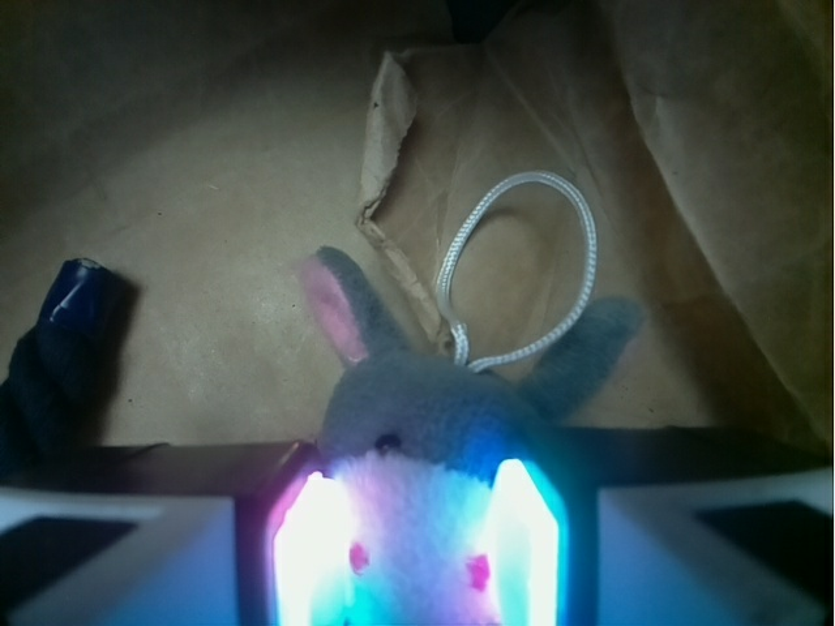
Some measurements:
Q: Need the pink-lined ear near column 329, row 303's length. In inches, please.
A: Probably 1.0 in.
